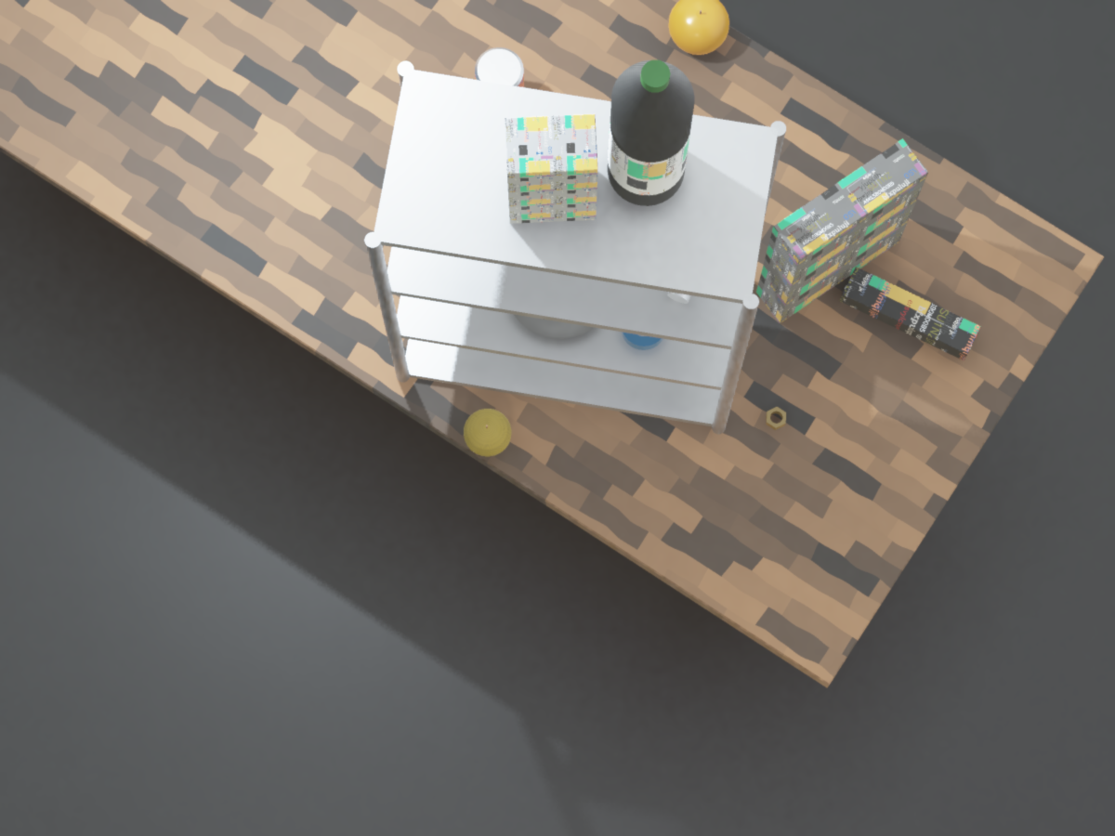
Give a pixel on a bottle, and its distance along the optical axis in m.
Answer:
(649, 132), 2.886 m

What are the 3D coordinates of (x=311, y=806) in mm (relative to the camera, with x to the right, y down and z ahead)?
(-377, 596, 4229)

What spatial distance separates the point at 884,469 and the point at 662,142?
36.57 inches

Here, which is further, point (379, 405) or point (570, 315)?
point (379, 405)

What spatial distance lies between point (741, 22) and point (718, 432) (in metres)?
1.060

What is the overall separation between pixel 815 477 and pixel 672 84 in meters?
0.970

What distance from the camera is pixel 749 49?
150.99 inches

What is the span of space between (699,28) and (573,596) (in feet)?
3.243

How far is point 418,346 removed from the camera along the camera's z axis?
3722 millimetres

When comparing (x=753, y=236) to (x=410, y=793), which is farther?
(x=410, y=793)

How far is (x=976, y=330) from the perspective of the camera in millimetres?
3707

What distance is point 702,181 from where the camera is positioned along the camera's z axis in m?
3.127

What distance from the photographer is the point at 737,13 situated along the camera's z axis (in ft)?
14.839

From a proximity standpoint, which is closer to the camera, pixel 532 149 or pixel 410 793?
pixel 532 149

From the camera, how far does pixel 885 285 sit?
3.721m

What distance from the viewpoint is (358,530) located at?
170.34 inches

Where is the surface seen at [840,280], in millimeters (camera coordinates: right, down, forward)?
(384, -187, 3744)

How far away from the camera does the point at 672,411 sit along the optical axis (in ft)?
12.146
